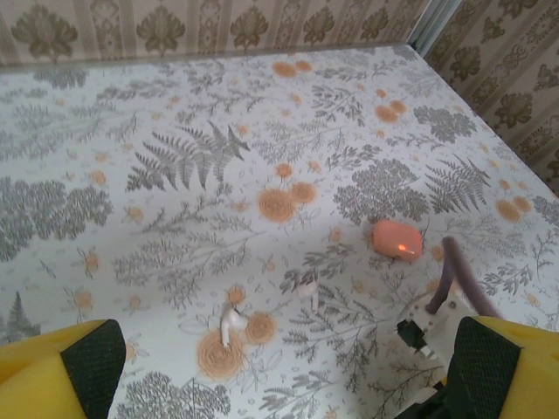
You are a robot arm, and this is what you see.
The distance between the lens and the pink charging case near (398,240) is 15 inches.
